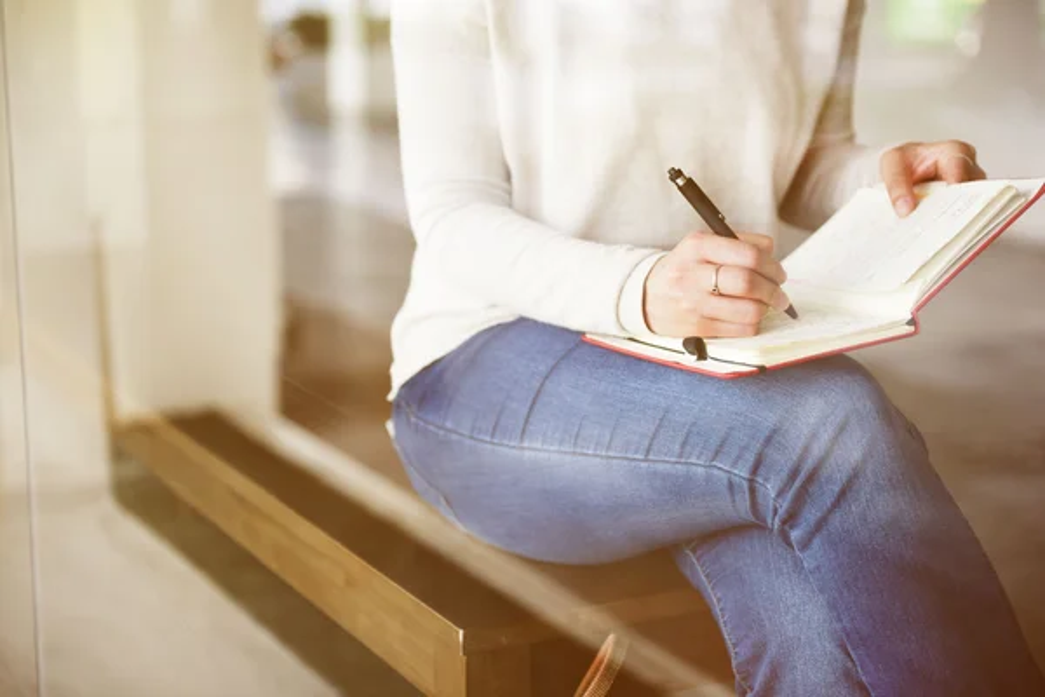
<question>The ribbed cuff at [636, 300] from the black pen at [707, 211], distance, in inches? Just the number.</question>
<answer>3</answer>
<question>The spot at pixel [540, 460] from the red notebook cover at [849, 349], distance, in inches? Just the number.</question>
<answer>11</answer>
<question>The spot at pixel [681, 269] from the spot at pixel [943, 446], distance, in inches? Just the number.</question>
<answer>9</answer>
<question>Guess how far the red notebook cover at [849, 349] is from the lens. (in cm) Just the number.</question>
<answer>116</answer>
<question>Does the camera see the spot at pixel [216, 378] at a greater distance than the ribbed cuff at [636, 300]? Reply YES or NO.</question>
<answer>YES</answer>
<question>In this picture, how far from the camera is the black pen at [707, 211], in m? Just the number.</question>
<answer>1.23</answer>
